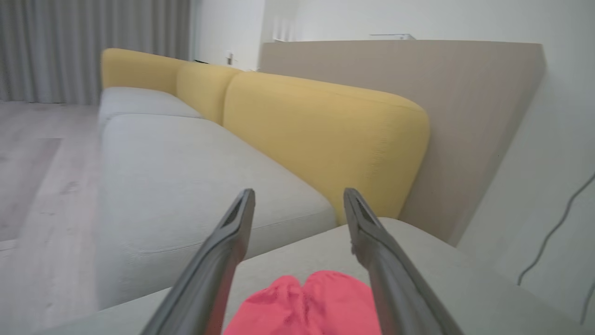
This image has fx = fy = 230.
pixel of the beige panel ... (442, 93)
